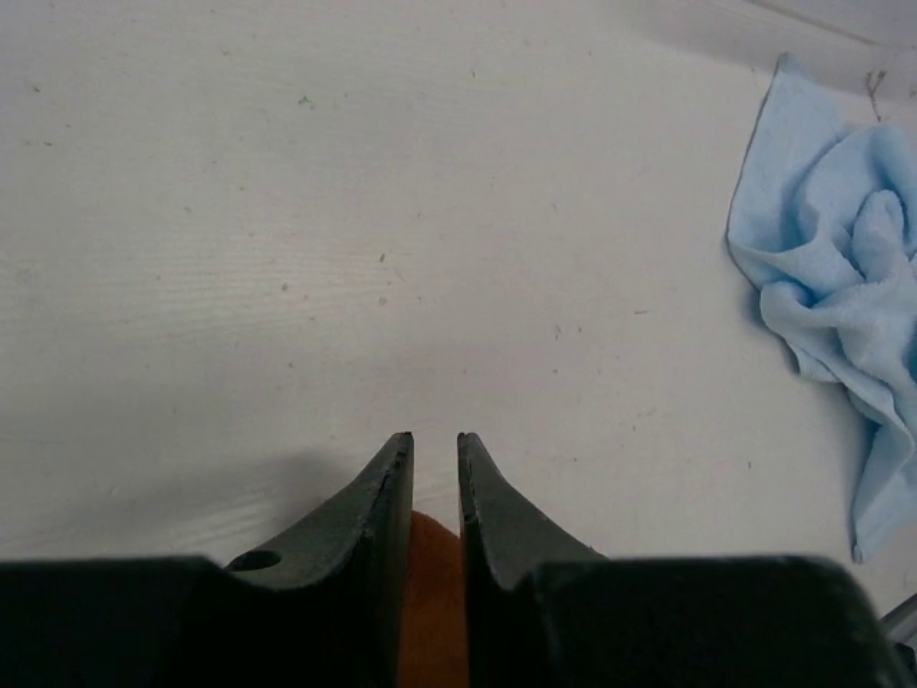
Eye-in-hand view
1. distance from camera to the light blue towel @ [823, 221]?
(A) 0.076 metres
(B) 0.348 metres
(C) 0.162 metres
(D) 0.035 metres
B
2. Left or right of the claw is the light blue towel?
(A) right
(B) left
A
